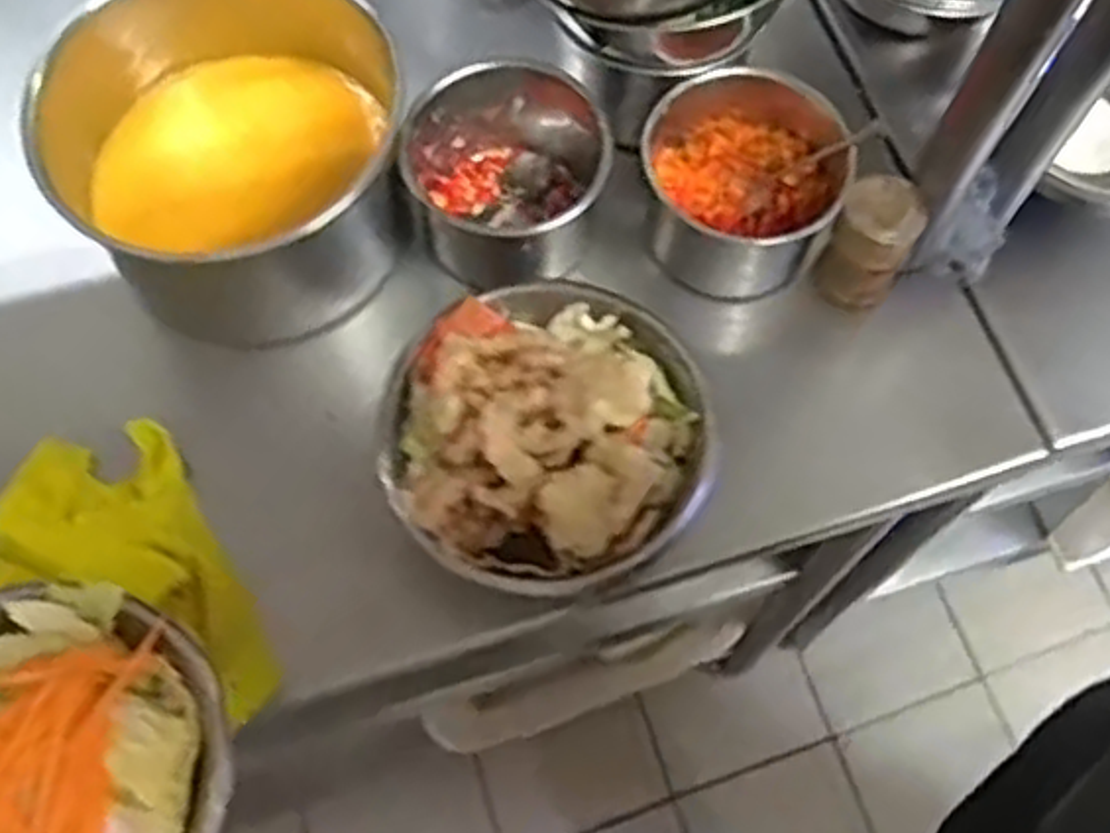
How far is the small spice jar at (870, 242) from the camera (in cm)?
67.5
